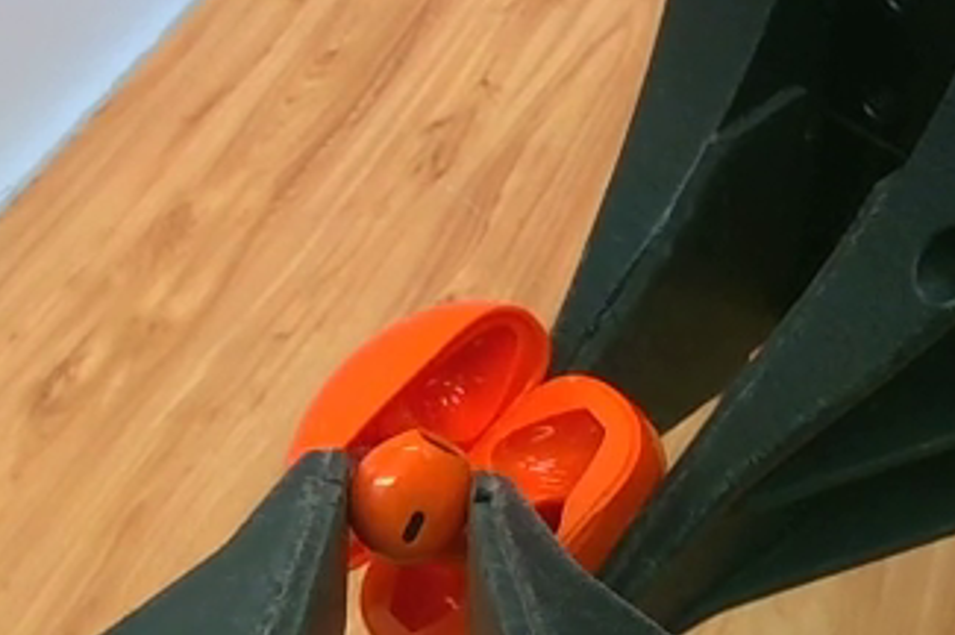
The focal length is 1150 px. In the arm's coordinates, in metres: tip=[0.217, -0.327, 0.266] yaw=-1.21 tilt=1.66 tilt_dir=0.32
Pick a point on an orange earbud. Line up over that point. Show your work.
Orange earbud: pixel (409, 495)
Spot straight below the gripper: (406, 488)
Offset right in the picture ≈ 0.003 m
Offset up in the picture ≈ -0.008 m
Picture right, in the arm's axes = (cos(yaw), sin(yaw)) = (cos(-1.21), sin(-1.21)) = (0.353, -0.936)
Picture up, in the arm's axes = (-sin(yaw), cos(yaw)) = (0.936, 0.353)
Move = offset right · picture right + offset up · picture up = 0.003 · (0.353, -0.936) + (-0.008) · (0.936, 0.353) = (-0.006, -0.006) m
Goal = tip + move = (0.217, -0.327) + (-0.006, -0.006) = (0.211, -0.333) m
Distance to move = √((-0.006)² + (-0.006)²) = 0.008 m
Lined up to begin with (within 0.02 m)? 0.008 < 0.02, so yes
